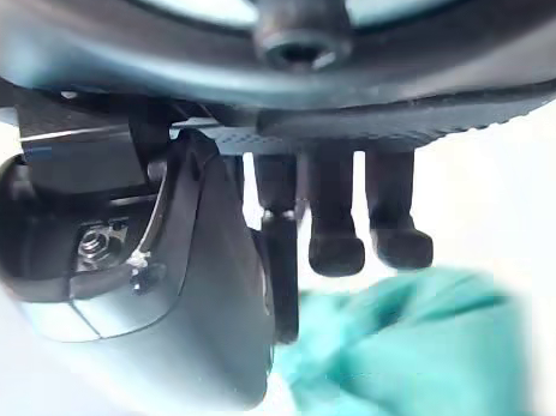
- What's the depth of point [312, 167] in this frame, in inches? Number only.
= 4.7
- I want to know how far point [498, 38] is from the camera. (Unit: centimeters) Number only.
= 5.0
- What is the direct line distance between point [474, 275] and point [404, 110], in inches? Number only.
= 6.0
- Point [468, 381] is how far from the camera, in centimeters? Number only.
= 15.7
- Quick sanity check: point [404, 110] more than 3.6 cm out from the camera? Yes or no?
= Yes
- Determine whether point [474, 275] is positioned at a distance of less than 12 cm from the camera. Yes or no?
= No
